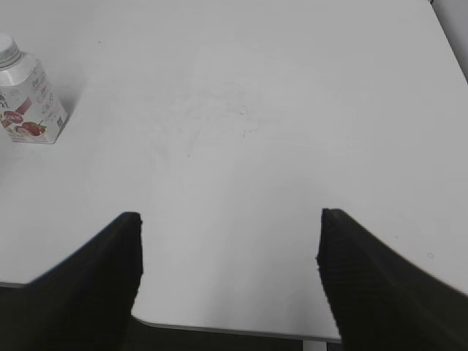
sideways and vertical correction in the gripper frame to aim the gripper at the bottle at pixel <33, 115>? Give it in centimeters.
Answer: 21.9 cm left, 4.7 cm down
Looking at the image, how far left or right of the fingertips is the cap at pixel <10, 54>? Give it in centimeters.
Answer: 21.8 cm left
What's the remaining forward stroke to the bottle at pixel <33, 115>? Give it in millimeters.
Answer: About 300 mm
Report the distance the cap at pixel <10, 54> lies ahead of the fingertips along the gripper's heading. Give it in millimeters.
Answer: About 283 mm
